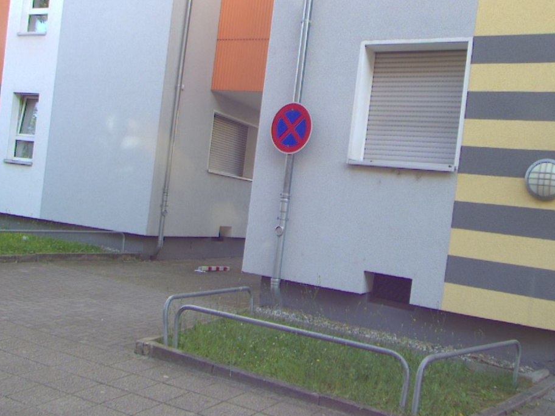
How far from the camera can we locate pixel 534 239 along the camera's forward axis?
5809 millimetres

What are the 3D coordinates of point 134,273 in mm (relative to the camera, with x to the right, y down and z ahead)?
(-2438, 1086, 10292)

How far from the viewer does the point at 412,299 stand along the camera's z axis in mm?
6411

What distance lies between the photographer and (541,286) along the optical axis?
574 cm

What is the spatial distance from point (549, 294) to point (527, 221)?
703 mm

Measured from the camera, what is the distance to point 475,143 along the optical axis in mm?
6189

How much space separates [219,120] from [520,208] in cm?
953

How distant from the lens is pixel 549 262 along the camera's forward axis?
5741 mm

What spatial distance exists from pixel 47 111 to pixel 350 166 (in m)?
8.77

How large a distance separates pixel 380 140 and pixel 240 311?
2816 mm

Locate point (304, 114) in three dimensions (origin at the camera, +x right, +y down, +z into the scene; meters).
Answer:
(0.33, -1.06, 7.06)

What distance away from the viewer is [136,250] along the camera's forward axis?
482 inches

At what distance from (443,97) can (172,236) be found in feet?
24.4

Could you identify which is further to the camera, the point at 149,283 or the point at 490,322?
the point at 149,283

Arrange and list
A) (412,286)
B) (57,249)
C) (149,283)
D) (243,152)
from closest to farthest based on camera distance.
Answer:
(412,286), (149,283), (57,249), (243,152)

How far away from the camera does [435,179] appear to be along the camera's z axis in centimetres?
638

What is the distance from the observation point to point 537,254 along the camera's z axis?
581 cm

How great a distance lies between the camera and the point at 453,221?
6236 millimetres

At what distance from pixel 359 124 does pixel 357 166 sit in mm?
503

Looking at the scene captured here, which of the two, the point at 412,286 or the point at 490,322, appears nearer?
the point at 490,322

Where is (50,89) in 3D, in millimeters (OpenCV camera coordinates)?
(-4907, -2479, 13283)

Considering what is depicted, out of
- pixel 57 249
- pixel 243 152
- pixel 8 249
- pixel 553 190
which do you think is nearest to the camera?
pixel 553 190

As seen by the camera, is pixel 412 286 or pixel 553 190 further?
pixel 412 286
